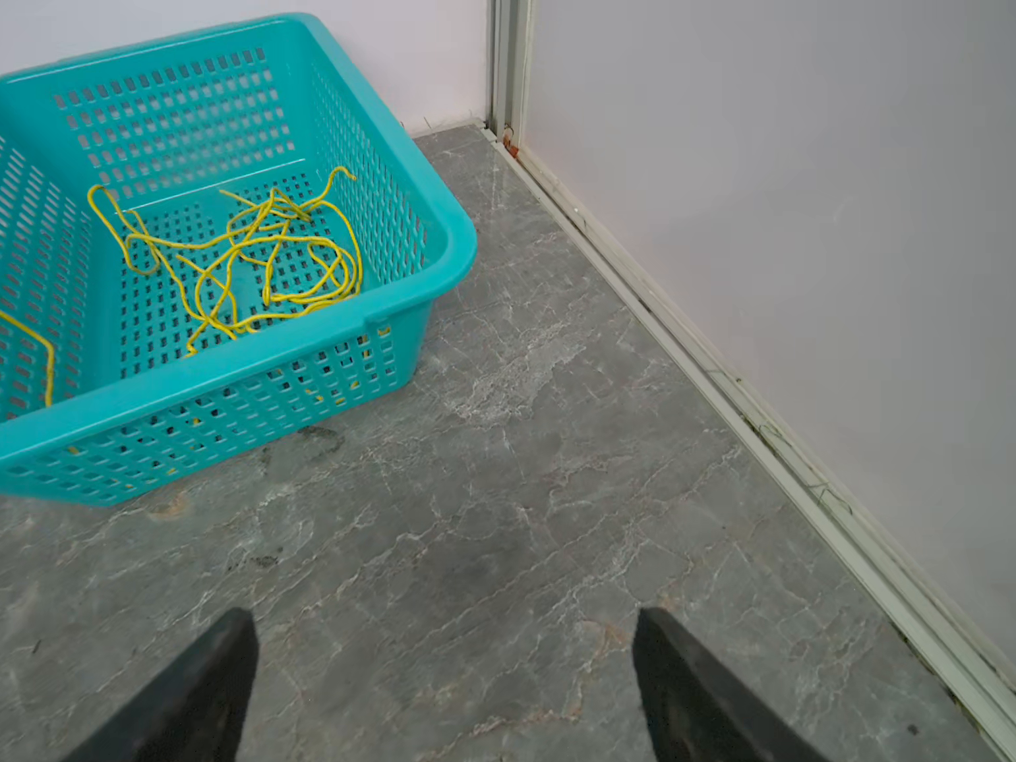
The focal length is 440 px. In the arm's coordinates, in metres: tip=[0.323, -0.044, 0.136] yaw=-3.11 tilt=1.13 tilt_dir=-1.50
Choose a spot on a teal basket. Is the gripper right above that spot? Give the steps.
Teal basket: at (240, 108)
Going straight down, the gripper lands at: (463, 692)
Gap right in the image: about -0.177 m
Gap up in the image: about 0.401 m
Image right, in the arm's axes = (cos(yaw), sin(yaw)) = (cos(-3.11), sin(-3.11)) = (-1.000, -0.032)
Image up, in the arm's axes = (-sin(yaw), cos(yaw)) = (0.032, -1.000)
Move = gap right * image right + gap up * image up = -0.177 * (-1.000, -0.032) + 0.401 * (0.032, -1.000) = (0.190, -0.395) m
Goal = tip + move = (0.323, -0.044) + (0.190, -0.395) = (0.513, -0.439) m
Distance to move = sqrt(0.190^2 + (-0.395)^2) = 0.438 m
Lined up (within 0.02 m)? 0.438 >= 0.02, so no
